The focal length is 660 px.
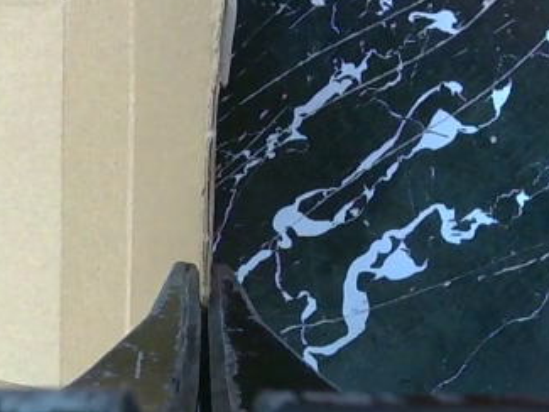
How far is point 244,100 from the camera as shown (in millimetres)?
302

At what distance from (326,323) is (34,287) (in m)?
0.137

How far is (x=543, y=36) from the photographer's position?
0.971 feet

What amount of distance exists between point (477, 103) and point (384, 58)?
0.148 ft

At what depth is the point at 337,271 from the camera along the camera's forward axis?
0.302 metres

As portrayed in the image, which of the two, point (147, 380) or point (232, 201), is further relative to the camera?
point (232, 201)

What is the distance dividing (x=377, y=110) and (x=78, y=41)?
5.47 inches

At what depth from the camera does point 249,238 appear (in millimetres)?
303

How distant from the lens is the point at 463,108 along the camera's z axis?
0.298 metres

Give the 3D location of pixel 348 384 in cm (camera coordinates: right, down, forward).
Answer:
(3.3, 8.0, 30.2)

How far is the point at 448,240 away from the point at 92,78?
0.576ft

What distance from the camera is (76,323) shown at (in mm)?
305

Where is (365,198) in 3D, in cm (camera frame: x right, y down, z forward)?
(4.0, -0.3, 30.0)

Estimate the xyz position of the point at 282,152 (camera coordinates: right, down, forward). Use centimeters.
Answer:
(0.3, -2.4, 30.1)

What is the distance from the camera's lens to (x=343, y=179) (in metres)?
0.301

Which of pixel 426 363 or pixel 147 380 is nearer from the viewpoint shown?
pixel 147 380

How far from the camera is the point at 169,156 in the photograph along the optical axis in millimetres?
295

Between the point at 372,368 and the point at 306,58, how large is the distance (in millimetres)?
142

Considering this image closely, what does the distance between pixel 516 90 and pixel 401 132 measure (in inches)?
2.06

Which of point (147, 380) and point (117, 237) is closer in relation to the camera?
point (147, 380)

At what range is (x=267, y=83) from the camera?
301mm
